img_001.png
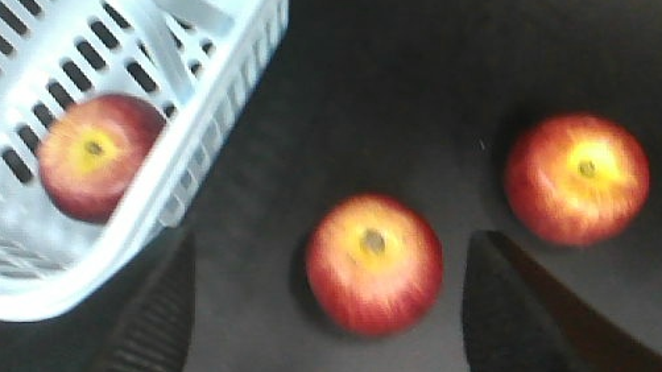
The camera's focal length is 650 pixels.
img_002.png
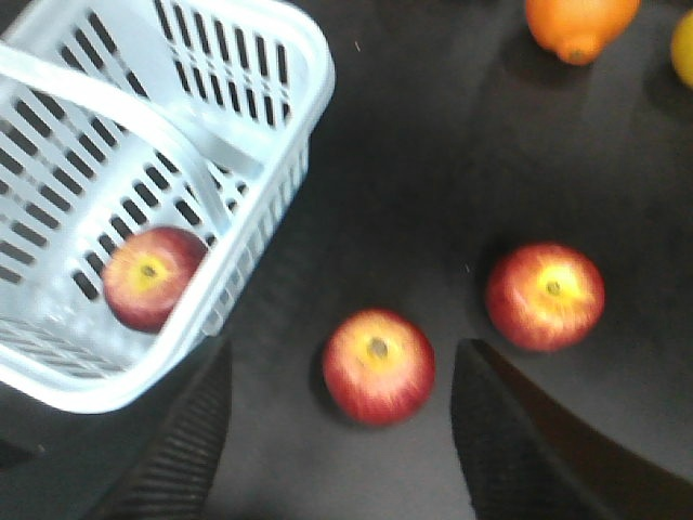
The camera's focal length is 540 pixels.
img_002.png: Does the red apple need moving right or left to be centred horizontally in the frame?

left

